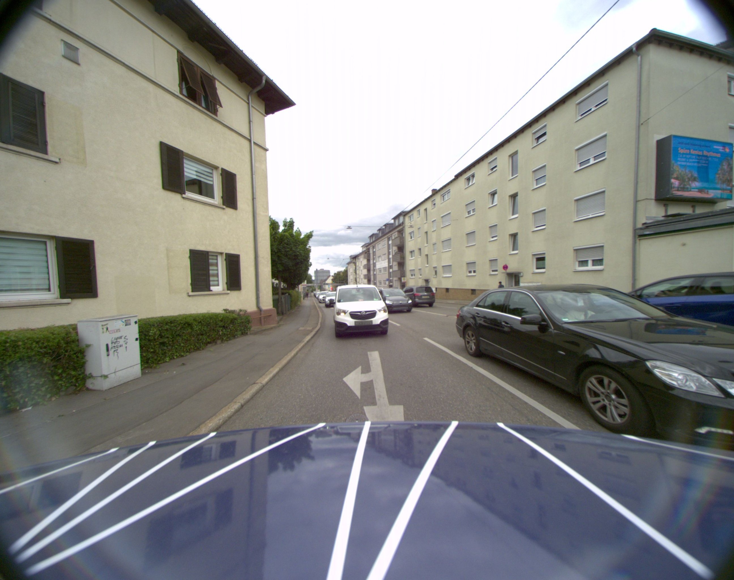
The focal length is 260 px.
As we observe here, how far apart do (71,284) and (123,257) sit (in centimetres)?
114

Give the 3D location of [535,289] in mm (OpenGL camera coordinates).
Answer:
(11600, 276, -17894)

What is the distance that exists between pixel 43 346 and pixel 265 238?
774 cm

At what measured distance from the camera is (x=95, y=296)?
5.88 meters

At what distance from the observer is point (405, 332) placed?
370 inches

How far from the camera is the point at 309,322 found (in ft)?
46.0

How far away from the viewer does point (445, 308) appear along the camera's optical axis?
18398 millimetres

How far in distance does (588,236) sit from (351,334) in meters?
15.1

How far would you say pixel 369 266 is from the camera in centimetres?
6699

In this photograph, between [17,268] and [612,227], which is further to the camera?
[612,227]

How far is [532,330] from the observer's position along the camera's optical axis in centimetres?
371

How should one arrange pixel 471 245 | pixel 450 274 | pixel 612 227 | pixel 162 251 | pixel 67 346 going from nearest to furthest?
pixel 67 346
pixel 162 251
pixel 612 227
pixel 471 245
pixel 450 274

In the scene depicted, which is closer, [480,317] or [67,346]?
[67,346]

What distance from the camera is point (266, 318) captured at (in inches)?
404

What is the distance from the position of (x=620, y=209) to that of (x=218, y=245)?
60.6 feet

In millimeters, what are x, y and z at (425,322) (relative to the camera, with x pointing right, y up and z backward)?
(2671, -1354, -12004)

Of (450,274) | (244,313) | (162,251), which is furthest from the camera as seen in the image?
(450,274)

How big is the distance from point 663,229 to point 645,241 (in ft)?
2.98

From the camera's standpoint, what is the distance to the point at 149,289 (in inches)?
271

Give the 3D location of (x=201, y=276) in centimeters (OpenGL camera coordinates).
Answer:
(-527, 52, -811)

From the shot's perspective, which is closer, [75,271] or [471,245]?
[75,271]

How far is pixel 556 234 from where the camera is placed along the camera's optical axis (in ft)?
53.5

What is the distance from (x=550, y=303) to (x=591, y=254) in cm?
1424
